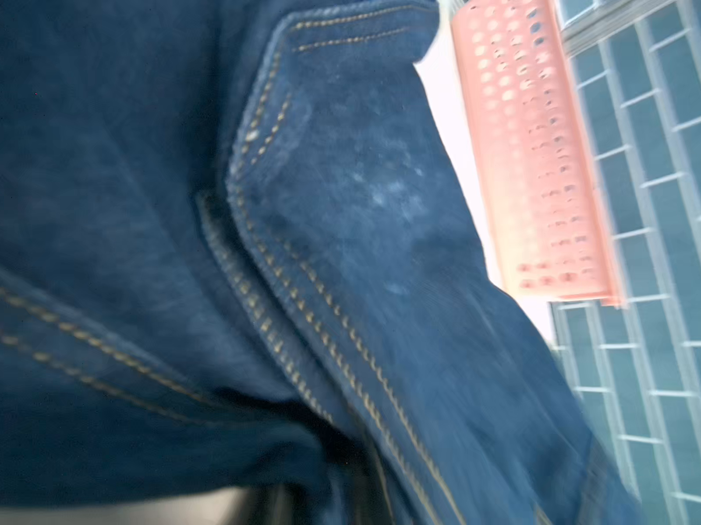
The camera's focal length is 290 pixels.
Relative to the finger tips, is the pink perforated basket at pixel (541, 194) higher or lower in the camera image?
higher
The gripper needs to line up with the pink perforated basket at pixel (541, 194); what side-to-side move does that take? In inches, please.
right 8.5 inches
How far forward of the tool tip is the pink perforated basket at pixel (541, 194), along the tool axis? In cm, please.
roughly 22.0 centimeters
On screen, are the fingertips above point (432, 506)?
yes
